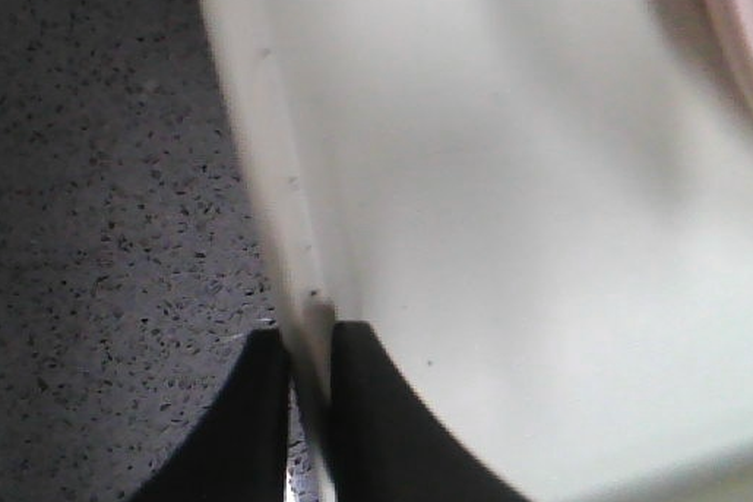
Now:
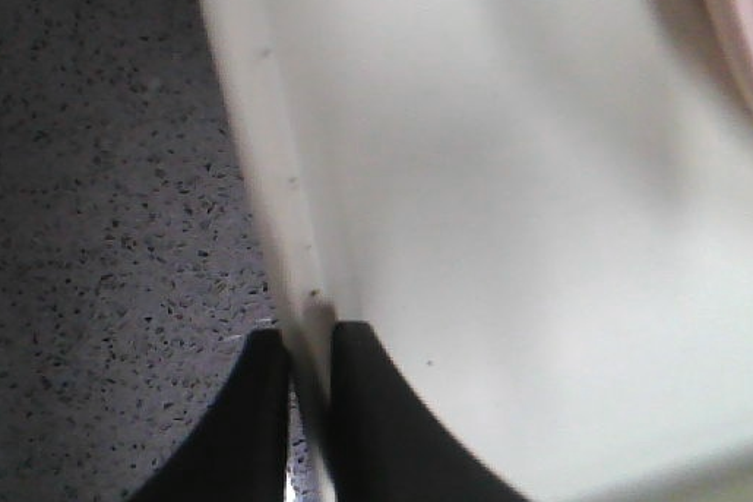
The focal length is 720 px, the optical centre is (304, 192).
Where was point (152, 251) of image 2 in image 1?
[149, 252]
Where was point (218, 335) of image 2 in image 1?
[215, 337]
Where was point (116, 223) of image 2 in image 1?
[112, 224]
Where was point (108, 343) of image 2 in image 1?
[105, 344]
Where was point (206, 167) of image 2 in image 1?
[202, 168]
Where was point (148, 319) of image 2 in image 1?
[144, 321]
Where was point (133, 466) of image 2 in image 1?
[130, 467]
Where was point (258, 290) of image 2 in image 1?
[254, 291]
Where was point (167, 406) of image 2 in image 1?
[164, 407]
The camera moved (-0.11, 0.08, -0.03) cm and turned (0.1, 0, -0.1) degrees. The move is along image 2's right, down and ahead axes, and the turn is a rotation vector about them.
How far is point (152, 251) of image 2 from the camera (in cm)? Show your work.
Same point in image 1: (149, 252)
Lens distortion: small
Corrected for the turn = (149, 252) rotated by (-0.1, 0, 0.1) degrees = (149, 253)
Shift in x = 149 - 152 = -3 px, too small to triangulate
Estimated depth ≈ 23.0 cm
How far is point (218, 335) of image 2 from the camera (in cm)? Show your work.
Same point in image 1: (215, 337)
Lens distortion: small
Corrected for the turn = (215, 337) rotated by (-0.1, 0, 0.1) degrees = (215, 338)
Shift in x = 215 - 218 = -3 px, too small to triangulate
Estimated depth ≈ 23.4 cm
